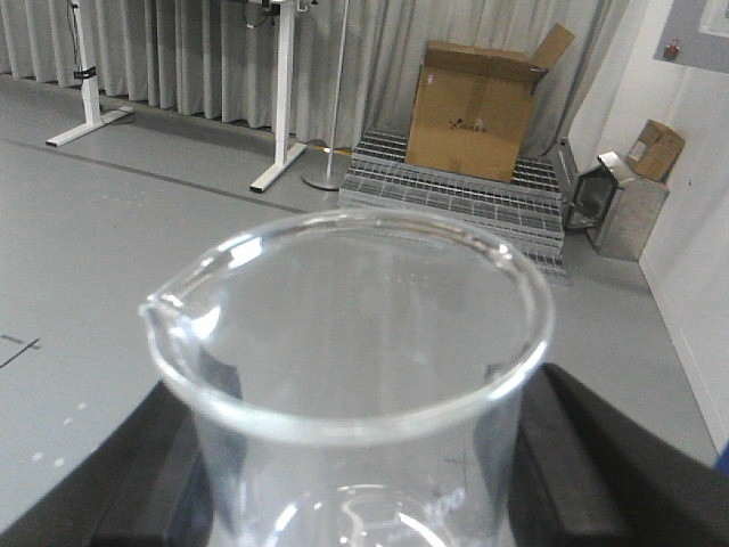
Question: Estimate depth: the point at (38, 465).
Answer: The point at (38, 465) sits about 1.270 meters away.

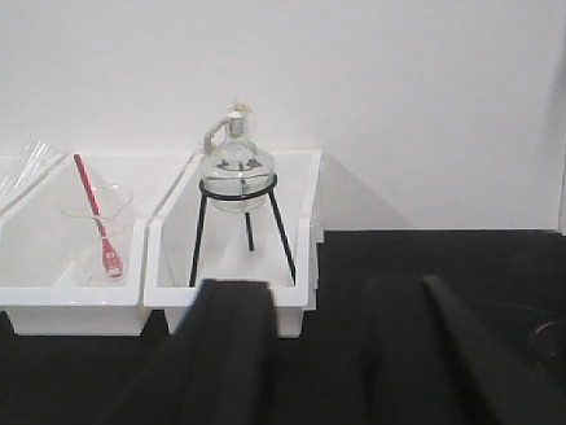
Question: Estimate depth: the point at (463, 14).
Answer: The point at (463, 14) sits about 0.671 meters away.

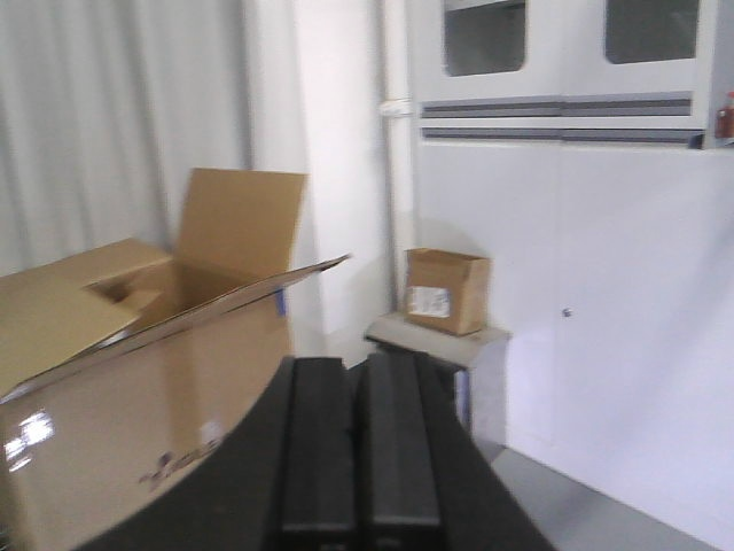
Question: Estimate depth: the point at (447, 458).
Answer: The point at (447, 458) sits about 0.081 meters away.

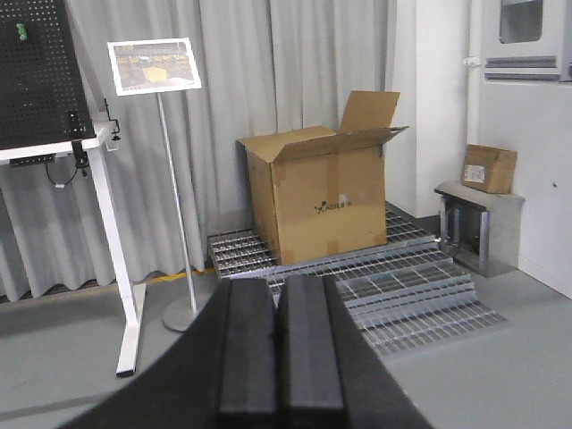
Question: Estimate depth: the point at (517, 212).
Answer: The point at (517, 212) sits about 1.987 meters away.

